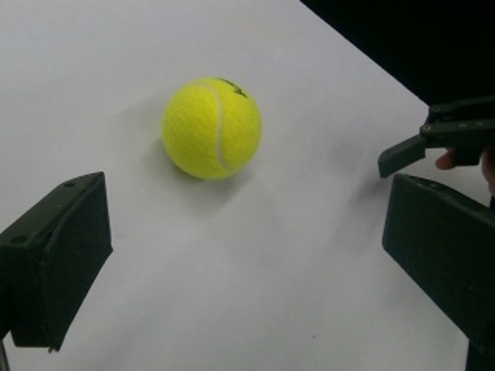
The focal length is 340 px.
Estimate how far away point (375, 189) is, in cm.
31.0
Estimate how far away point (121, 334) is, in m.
0.178
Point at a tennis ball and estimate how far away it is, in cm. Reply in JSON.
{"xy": [211, 121], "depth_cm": 19.5}
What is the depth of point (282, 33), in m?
0.383
